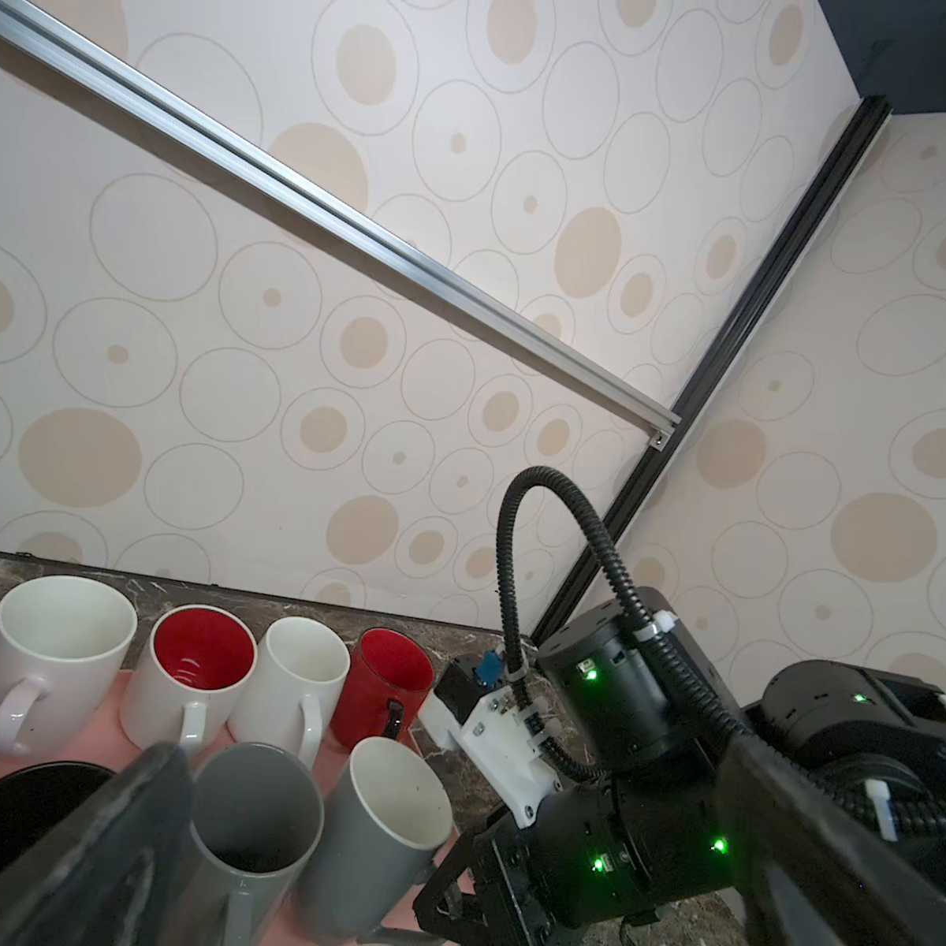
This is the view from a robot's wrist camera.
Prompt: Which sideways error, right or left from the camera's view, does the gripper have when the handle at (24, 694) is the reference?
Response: right

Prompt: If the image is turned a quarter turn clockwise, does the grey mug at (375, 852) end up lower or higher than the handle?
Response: lower

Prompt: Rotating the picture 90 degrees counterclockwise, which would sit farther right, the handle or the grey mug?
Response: the grey mug

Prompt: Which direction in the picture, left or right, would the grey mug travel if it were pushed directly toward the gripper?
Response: right

